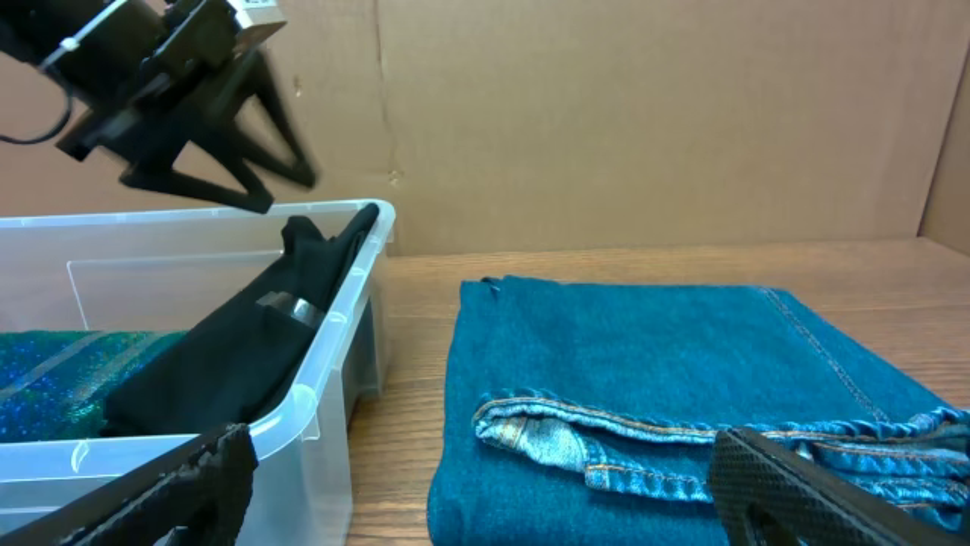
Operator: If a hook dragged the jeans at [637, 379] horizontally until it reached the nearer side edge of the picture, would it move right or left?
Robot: right
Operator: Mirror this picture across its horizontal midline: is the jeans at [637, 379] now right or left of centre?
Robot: right
